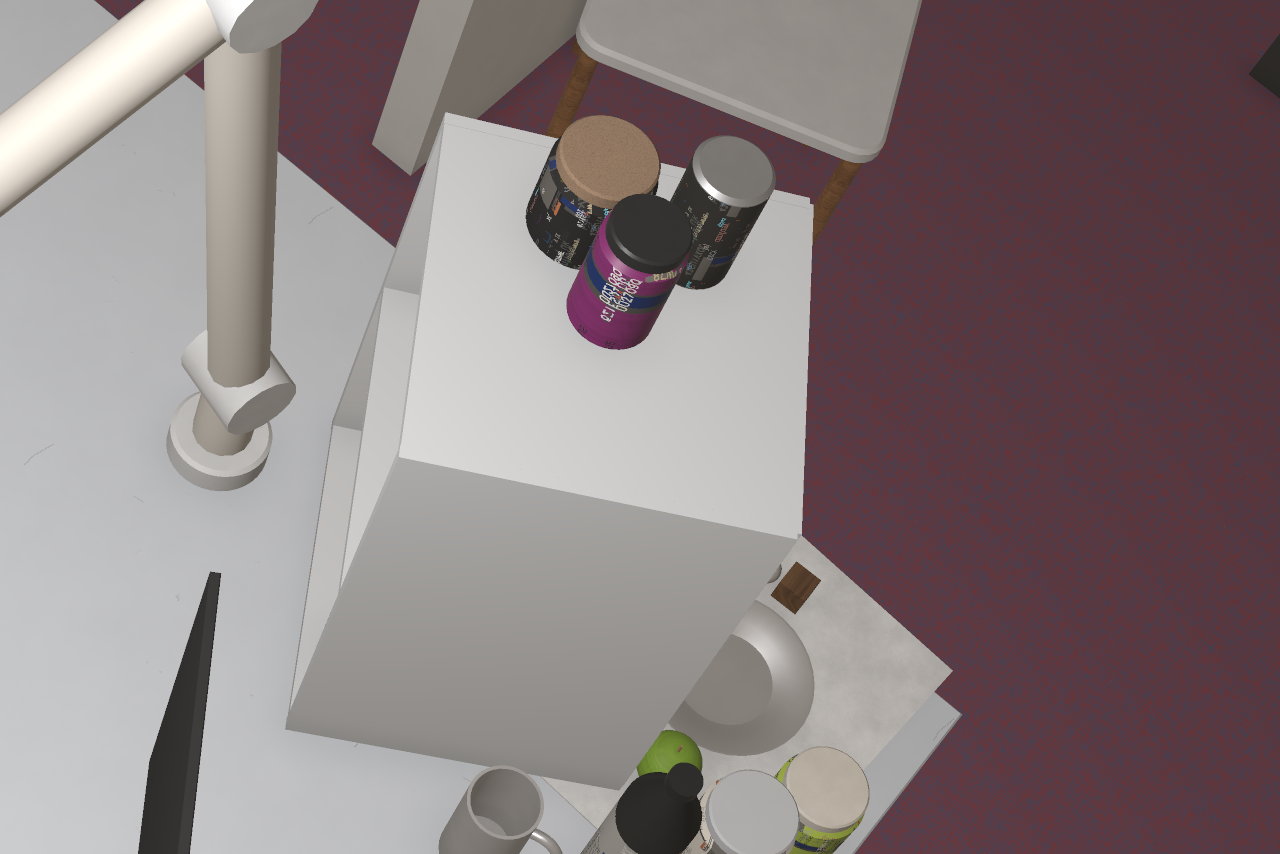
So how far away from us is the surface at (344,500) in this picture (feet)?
about 7.9 feet

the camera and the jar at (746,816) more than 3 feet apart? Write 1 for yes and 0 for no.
1

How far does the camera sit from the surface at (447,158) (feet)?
about 6.7 feet

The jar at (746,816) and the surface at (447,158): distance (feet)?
about 2.1 feet

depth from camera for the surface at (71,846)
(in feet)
about 7.2 feet

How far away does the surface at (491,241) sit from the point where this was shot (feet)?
about 6.6 feet

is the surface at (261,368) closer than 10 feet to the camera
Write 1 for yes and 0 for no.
1

